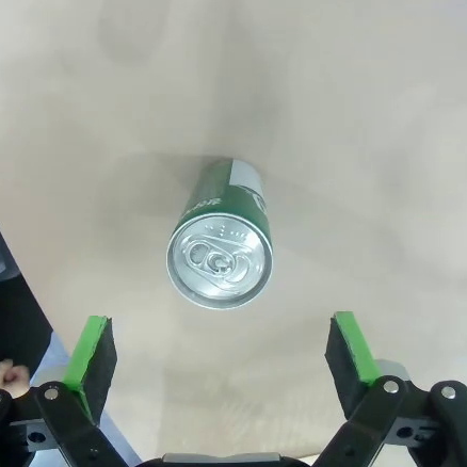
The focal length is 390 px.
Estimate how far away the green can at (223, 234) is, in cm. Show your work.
Actual size ≈ 4.5 cm
Edges: (173, 234), (270, 234)
Apparent size = 270 - 173 = 97 px
Depth = focal length * actual size / apparent size = 390 * 4.5 / 97 = 18.1 cm
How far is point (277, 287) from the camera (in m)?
0.327
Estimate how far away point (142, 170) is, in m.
0.304
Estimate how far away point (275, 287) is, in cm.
32.8
